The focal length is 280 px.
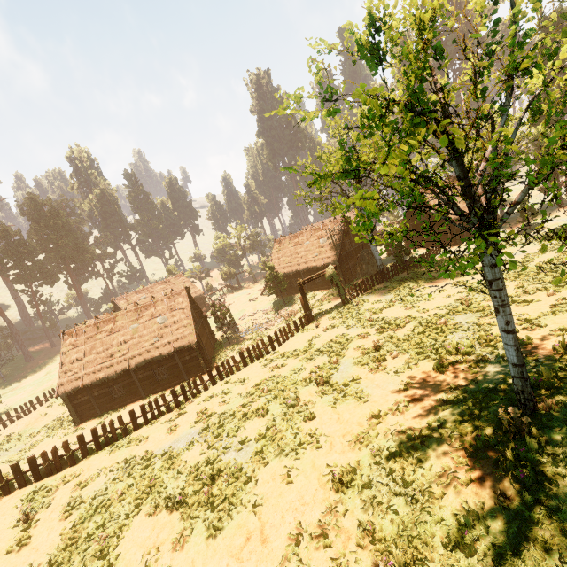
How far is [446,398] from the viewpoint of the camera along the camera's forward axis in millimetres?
9336

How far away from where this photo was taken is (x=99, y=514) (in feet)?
36.4

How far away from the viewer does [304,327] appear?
75.8 ft

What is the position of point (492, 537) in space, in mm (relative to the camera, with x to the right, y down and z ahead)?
(3930, 4781, 5340)

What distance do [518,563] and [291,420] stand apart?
8.05 meters

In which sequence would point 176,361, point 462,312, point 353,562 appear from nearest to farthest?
point 353,562, point 462,312, point 176,361

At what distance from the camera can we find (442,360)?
1190 cm

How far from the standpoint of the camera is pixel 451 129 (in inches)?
129

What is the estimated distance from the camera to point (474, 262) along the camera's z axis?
4230 millimetres

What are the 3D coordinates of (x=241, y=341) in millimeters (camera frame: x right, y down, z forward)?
(-4750, 6550, 32000)

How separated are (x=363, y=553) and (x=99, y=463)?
44.8ft

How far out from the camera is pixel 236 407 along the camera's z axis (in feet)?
48.0

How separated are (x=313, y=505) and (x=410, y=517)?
9.19 ft

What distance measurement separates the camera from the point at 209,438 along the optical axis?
1302cm

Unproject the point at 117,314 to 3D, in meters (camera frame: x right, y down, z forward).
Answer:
(-16.37, 3.10, 27.94)

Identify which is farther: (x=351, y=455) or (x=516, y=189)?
(x=516, y=189)

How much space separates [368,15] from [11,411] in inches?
1783

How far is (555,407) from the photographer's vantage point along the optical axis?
23.0ft

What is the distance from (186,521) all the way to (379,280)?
23.4 meters

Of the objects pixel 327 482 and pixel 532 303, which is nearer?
pixel 327 482

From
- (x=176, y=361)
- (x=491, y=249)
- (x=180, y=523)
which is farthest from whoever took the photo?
(x=176, y=361)

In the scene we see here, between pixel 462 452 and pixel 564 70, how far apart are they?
26.8ft
